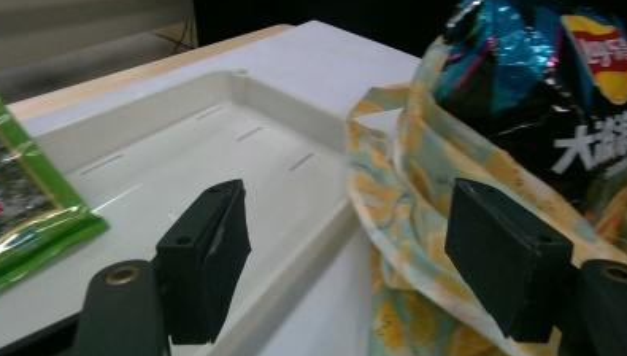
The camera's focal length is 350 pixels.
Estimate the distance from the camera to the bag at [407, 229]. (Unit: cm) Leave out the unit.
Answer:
18.5
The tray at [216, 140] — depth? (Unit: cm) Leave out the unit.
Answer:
32.4
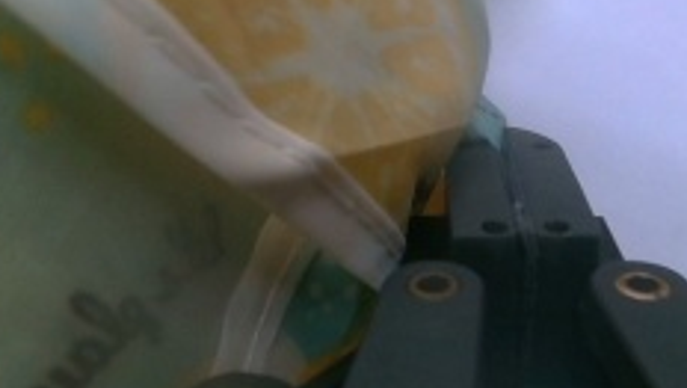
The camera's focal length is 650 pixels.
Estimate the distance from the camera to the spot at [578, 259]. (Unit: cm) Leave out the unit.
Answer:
7.9
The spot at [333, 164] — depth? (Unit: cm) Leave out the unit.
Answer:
7.6
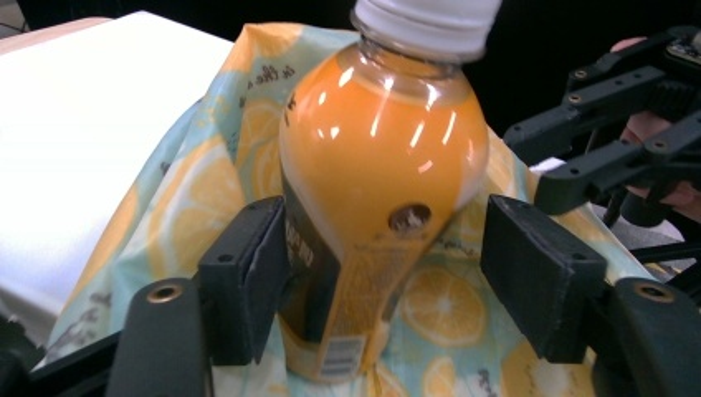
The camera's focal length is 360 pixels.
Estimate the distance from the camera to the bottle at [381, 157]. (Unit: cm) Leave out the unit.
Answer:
6.8
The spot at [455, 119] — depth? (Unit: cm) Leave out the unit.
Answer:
8.8
